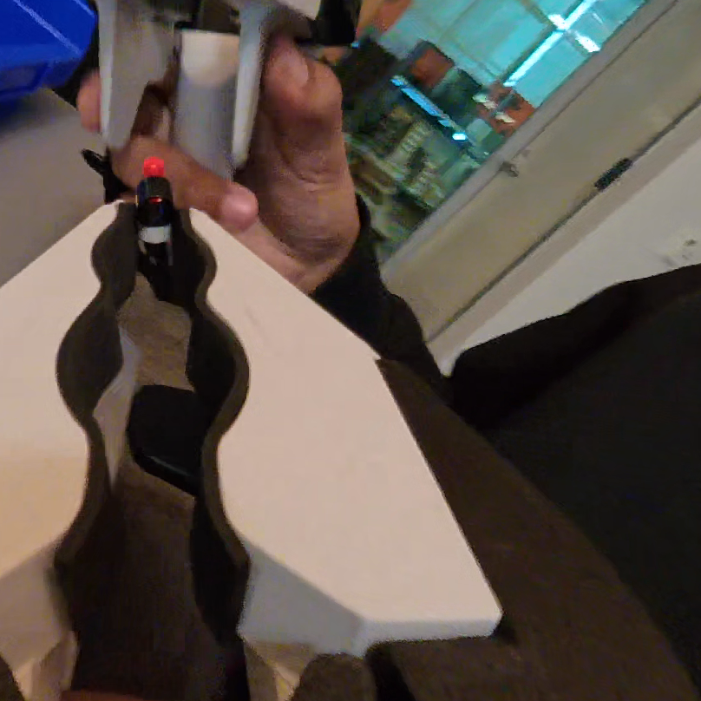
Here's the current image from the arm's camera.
spatial distance the surface at (13, 589) to the surface at (0, 178) (inches) ... 14
the surface at (553, 368) camera range (inches) ... 16
the surface at (694, 551) depth (inches) ... 11
